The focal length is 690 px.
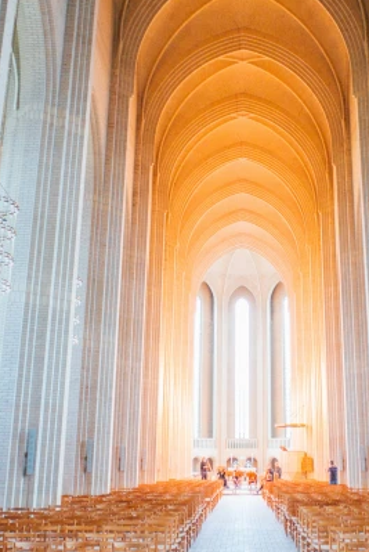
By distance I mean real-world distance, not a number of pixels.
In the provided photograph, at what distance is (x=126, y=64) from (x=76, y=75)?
6.92m

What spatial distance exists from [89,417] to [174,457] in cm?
2075

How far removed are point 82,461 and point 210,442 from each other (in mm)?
34699

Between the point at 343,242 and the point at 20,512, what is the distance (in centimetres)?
1782

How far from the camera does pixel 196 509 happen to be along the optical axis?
17.6 metres

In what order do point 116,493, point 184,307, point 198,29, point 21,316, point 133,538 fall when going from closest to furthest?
point 133,538 → point 21,316 → point 116,493 → point 198,29 → point 184,307

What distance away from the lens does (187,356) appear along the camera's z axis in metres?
45.9

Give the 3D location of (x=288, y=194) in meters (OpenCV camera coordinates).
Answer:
(6.16, -4.83, 40.73)

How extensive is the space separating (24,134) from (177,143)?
17427 mm

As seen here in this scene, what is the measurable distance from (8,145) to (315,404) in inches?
948

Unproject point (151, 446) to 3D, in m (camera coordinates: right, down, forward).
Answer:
(-1.41, 7.44, 30.71)

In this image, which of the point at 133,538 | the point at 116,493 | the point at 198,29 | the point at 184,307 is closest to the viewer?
the point at 133,538

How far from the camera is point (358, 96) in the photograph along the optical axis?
22.5m

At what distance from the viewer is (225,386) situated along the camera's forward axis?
178 ft

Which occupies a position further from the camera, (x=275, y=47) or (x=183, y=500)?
(x=275, y=47)

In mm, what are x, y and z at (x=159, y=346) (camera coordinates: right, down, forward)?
(-1146, 3348, 33257)

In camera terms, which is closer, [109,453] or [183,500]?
[183,500]

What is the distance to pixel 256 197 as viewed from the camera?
1708 inches

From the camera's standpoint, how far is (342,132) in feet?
88.6

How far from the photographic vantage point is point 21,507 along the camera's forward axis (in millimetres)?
14070

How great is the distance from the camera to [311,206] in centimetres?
3612

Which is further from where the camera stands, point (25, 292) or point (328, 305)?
point (328, 305)

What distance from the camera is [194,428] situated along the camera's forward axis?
175ft
